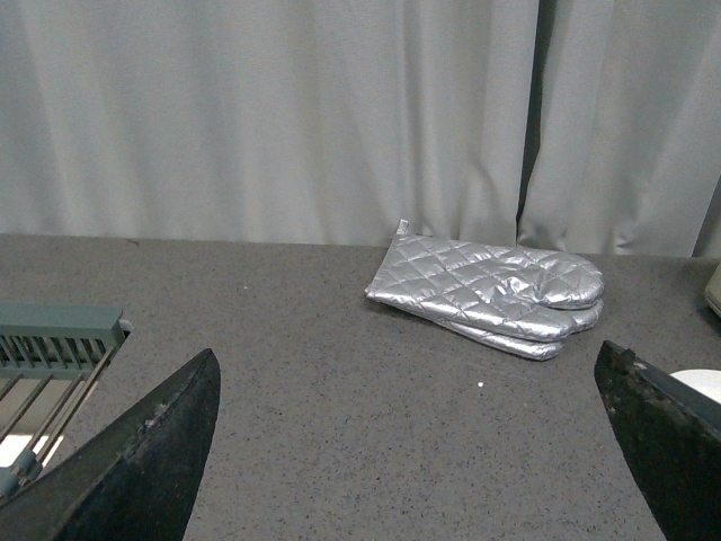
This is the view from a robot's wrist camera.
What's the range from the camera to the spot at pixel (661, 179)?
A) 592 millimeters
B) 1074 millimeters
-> A
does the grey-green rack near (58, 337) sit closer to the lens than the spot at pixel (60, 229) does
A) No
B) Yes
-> B
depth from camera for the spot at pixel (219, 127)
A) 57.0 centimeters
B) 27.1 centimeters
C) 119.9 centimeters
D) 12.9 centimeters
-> A
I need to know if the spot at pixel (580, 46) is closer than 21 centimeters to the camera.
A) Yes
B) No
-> B
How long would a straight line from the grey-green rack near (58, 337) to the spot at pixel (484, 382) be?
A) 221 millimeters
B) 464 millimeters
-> B
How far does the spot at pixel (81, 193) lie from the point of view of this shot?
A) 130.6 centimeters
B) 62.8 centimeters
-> B
